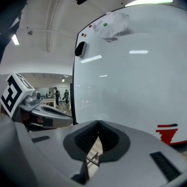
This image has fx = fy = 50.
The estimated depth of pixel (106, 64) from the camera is 234 mm.
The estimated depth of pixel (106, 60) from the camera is 234 mm.
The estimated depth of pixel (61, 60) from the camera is 2473 mm.
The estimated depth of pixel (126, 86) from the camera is 185 mm.
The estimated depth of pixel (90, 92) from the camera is 304 mm.
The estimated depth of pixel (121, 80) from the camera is 195 mm.
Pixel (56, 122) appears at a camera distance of 106 mm.
